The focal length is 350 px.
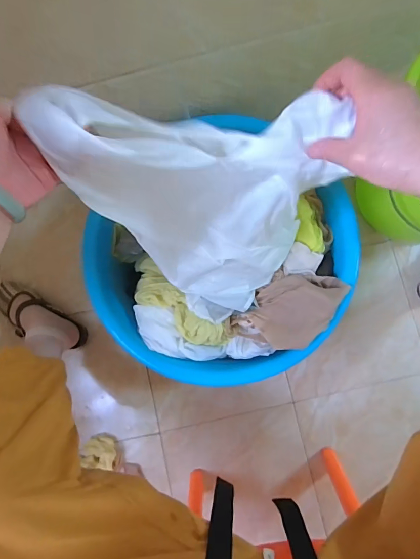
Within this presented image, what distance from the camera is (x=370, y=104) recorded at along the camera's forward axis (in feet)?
0.88

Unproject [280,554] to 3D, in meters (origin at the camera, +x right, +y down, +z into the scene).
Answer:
(0.090, 0.352, 0.452)

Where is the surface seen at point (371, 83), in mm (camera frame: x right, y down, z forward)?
(121, -147, 266)

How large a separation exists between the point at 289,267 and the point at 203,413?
38.2 cm

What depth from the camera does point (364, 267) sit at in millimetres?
783

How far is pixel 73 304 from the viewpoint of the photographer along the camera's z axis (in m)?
0.84

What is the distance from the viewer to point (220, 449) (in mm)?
763

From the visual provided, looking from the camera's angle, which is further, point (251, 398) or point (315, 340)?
point (251, 398)

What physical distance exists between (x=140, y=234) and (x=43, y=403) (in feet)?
1.00

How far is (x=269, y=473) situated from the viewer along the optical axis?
2.477 ft

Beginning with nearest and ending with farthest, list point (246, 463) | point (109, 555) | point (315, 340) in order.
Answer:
point (109, 555)
point (315, 340)
point (246, 463)

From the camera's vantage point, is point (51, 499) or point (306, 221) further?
point (306, 221)

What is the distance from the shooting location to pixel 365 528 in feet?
1.41

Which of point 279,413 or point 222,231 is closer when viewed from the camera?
point 222,231

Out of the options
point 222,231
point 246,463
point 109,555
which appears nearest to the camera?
point 109,555

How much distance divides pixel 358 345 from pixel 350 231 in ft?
0.90

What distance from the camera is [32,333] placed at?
27.27 inches

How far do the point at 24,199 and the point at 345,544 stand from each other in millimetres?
527

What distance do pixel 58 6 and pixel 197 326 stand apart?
49.2cm

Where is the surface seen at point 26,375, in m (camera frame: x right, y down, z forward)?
(-0.293, 0.154, 0.566)

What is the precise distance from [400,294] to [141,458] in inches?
26.59

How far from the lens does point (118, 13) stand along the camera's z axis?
0.47 metres

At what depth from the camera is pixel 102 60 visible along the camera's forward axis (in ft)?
1.74
